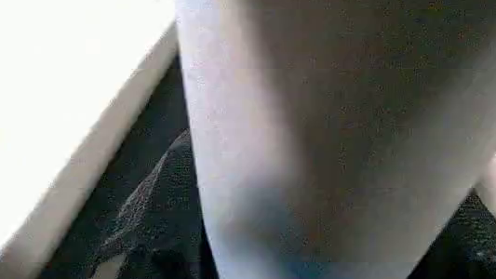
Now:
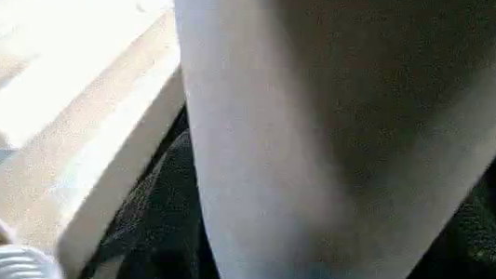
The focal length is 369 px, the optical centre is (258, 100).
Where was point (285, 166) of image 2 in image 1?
out of view
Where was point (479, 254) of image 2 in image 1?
on the gripper
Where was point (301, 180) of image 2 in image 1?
out of view
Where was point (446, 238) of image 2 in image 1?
on the gripper
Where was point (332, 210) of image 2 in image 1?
out of view
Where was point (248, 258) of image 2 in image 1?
out of view
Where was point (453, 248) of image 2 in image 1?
on the gripper
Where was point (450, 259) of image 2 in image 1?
on the gripper
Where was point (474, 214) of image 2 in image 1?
on the gripper
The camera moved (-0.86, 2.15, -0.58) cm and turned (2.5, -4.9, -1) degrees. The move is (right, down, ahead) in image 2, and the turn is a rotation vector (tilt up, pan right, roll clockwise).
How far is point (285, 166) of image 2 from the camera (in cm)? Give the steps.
Match in image 1: out of view, so can't triangulate
Depth by eye ~ 5.0 cm
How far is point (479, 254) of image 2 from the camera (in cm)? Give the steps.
Match in image 1: it moves with the camera, so can't triangulate
Depth by eye ~ 6.5 cm
